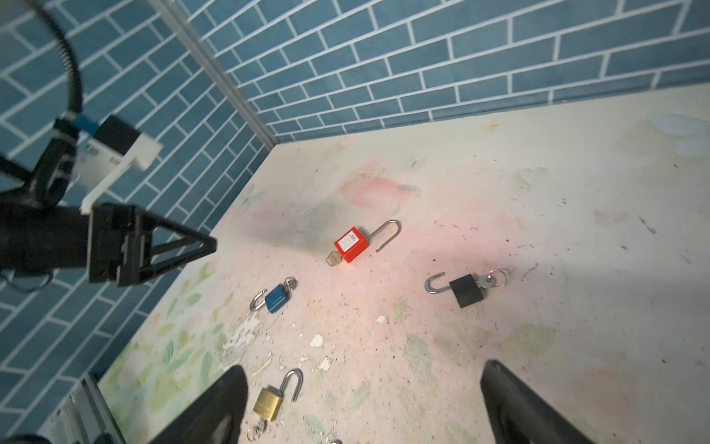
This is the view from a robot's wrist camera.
Which side of the key at x=333, y=259, left or right from the camera's view, can a gripper come in from sideways with no risk of bumping the black padlock at x=466, y=291?
left
Is this statement true or false: the key at x=333, y=259 is not to the right of the black padlock at x=466, y=291?
true
